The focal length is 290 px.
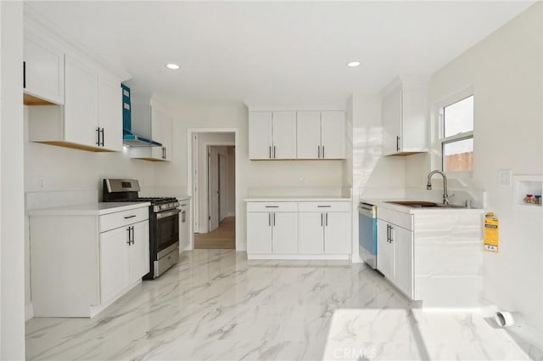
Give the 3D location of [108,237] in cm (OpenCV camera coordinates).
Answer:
(-145, 51, 262)

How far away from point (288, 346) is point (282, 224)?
7.38ft

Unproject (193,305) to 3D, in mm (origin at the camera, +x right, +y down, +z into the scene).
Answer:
(-718, 1153, 2725)

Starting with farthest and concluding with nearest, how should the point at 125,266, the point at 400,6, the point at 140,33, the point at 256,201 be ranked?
the point at 256,201
the point at 125,266
the point at 140,33
the point at 400,6

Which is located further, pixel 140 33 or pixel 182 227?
pixel 182 227

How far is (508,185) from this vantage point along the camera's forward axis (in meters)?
2.29

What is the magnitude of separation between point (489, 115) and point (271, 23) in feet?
6.46

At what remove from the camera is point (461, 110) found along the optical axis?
9.78 feet

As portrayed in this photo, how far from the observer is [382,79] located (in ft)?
11.6

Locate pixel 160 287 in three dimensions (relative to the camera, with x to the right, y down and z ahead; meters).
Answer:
(-1.20, 1.15, 3.18)

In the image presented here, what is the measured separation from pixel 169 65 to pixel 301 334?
2.84 metres

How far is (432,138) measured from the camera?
3420mm

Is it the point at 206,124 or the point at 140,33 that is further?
the point at 206,124

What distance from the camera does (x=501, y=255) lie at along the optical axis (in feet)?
7.80

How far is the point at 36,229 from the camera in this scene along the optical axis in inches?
97.2

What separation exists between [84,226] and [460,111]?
146 inches

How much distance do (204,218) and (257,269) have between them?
2.89 meters

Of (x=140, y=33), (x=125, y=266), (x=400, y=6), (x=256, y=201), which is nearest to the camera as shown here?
(x=400, y=6)

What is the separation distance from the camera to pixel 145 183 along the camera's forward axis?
4.68 meters

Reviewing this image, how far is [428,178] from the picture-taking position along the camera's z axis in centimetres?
295

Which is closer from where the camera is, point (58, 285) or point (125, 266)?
point (58, 285)

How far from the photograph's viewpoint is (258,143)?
456 cm

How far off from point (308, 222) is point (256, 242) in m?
0.80
